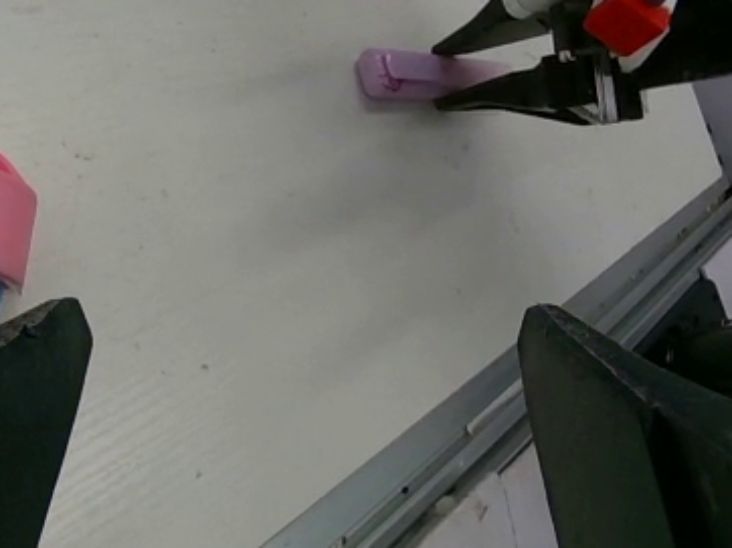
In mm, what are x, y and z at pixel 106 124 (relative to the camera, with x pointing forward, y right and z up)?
(277, -93, 54)

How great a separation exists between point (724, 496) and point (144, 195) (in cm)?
24.3

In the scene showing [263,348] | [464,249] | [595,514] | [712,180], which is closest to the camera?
[595,514]

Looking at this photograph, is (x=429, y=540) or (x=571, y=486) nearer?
(x=571, y=486)

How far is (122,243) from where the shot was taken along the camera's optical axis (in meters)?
0.275

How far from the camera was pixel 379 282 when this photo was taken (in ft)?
1.191

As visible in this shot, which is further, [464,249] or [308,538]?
[464,249]

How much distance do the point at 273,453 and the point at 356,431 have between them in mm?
44

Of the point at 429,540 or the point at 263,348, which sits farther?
the point at 429,540

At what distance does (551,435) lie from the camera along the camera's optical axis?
0.131 meters

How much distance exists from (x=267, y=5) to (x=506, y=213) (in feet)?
0.586

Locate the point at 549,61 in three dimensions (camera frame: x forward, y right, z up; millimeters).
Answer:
(312, 72, 84)

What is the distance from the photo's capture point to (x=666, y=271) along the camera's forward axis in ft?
1.890

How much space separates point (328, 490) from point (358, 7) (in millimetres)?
227

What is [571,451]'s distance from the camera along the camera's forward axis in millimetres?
122

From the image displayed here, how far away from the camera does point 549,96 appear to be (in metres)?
0.314

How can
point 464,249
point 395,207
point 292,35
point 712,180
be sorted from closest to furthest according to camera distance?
point 292,35, point 395,207, point 464,249, point 712,180

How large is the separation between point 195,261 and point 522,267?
212mm

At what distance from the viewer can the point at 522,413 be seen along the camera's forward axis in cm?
42.7

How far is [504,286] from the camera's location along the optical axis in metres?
0.430

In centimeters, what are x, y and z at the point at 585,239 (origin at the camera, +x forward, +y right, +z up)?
(49.8, 13.5, 2.2)

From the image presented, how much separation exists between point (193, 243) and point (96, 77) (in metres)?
0.070

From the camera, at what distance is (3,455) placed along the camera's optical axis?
11.3 centimetres
